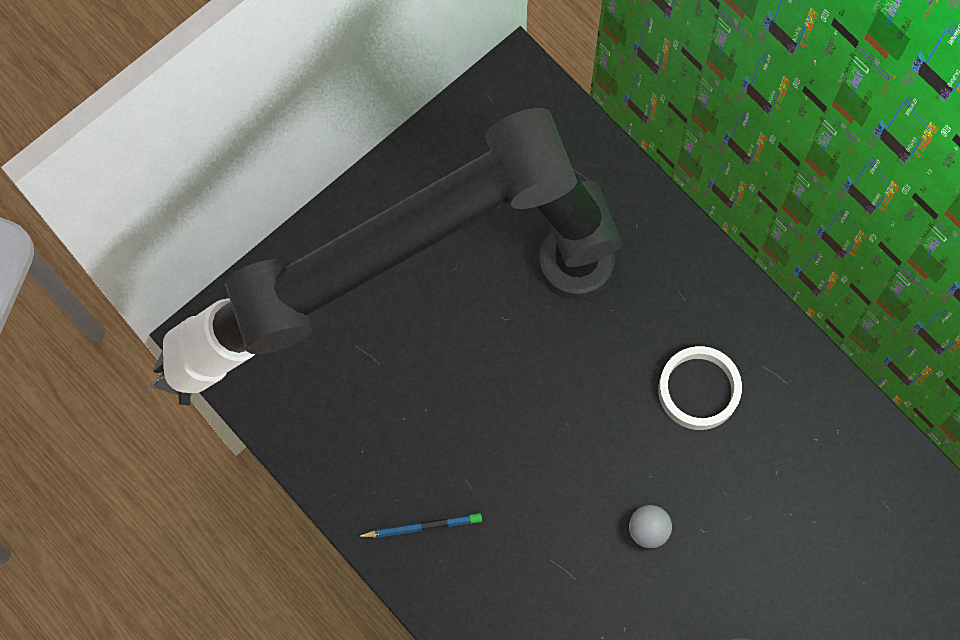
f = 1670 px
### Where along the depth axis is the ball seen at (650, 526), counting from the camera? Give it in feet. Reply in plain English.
Around 6.0ft.

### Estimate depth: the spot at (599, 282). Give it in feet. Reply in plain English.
About 6.3ft from the camera.

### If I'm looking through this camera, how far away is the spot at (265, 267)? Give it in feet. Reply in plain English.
It's roughly 5.3ft from the lens.

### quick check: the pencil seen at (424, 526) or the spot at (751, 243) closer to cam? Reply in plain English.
Pretty sure it's the pencil seen at (424, 526).

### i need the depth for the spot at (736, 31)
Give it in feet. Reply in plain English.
Around 6.6ft.

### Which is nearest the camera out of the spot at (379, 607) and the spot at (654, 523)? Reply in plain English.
The spot at (654, 523) is closer to the camera.

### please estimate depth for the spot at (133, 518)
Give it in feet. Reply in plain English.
I'd estimate 8.6ft.

